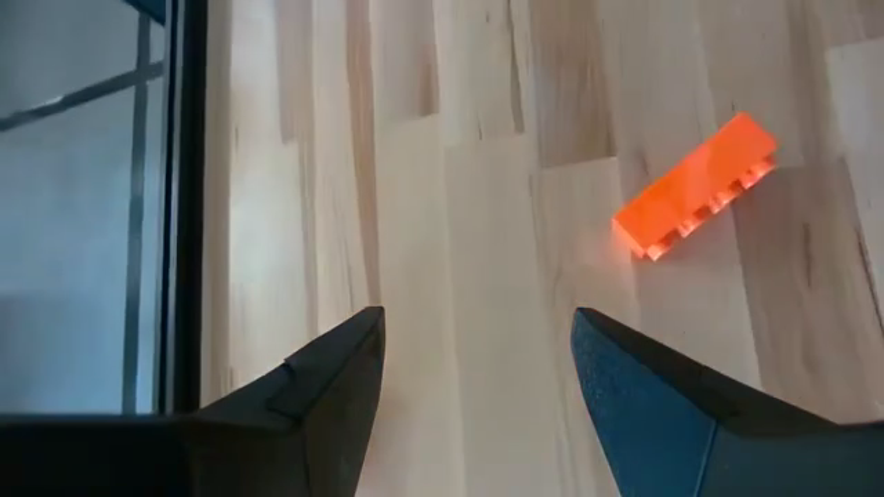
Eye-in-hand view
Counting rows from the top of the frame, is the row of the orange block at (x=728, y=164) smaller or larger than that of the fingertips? smaller
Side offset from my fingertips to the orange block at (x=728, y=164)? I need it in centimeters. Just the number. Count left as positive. -9.8
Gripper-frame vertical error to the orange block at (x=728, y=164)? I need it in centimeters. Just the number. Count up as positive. +2.9
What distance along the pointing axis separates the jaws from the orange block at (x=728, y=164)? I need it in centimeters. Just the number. 7.5
